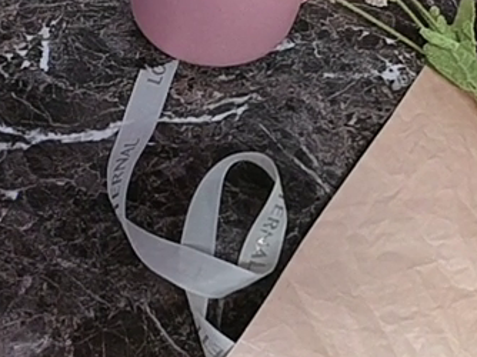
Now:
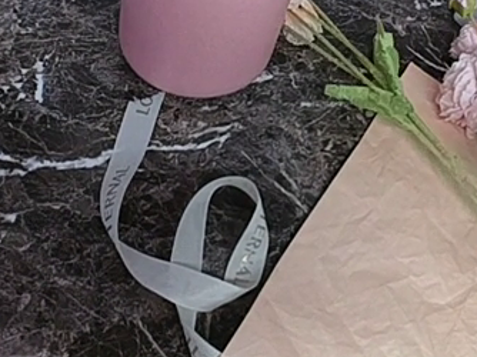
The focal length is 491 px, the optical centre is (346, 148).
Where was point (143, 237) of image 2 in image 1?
[152, 216]
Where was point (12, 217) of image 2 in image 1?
[13, 194]
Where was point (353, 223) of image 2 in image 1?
[377, 203]
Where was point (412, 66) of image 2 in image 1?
hidden
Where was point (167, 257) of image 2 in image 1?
[178, 239]
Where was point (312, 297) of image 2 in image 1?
[332, 283]
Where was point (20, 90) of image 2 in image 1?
[25, 58]
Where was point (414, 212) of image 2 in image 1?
[441, 192]
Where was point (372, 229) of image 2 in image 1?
[396, 210]
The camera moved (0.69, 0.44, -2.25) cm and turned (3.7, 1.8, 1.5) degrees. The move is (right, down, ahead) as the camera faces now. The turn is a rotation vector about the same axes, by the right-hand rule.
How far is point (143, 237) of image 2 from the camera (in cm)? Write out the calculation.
Match in image 1: (152, 216)
Lens distortion: too large to triangulate
Estimated depth ≈ 28.7 cm
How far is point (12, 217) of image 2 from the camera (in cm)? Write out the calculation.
Match in image 1: (13, 194)
Lens distortion: too large to triangulate
Estimated depth ≈ 25.6 cm
